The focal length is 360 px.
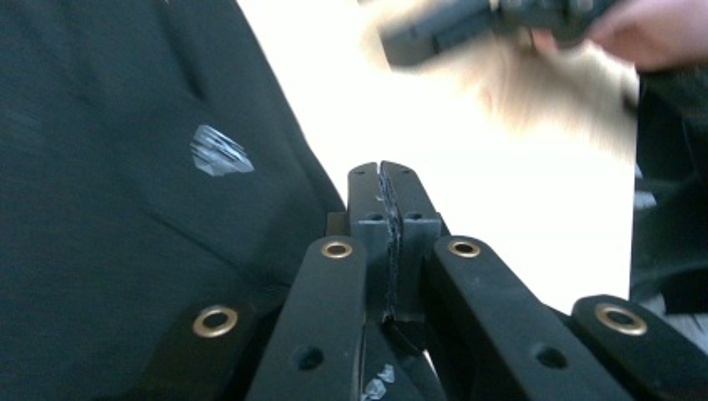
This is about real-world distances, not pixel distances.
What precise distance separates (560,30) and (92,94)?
159mm

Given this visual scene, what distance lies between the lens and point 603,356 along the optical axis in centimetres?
5.3

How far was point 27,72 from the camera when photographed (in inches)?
4.42

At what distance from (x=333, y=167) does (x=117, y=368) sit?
9.3 centimetres

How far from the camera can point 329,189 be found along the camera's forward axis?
5.46 inches

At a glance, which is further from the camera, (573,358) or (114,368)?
(114,368)

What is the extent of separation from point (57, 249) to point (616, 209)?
0.853 feet

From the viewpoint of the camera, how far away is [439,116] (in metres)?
0.180

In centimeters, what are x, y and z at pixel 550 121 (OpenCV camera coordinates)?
(12.0, -4.7, 21.7)

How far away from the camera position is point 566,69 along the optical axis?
249 mm

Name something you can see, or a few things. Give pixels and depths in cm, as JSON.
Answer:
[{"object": "black glove", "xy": [124, 208], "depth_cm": 10.9}]

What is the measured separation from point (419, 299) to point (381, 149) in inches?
3.27

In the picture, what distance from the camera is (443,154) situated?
17.1 centimetres

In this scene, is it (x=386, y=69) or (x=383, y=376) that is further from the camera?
(x=386, y=69)

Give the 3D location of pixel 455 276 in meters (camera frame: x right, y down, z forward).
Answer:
(0.019, 0.014, 0.068)

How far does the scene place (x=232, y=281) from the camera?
10.1cm

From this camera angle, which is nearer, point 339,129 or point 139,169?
point 139,169

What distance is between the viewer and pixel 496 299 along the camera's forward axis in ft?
0.202
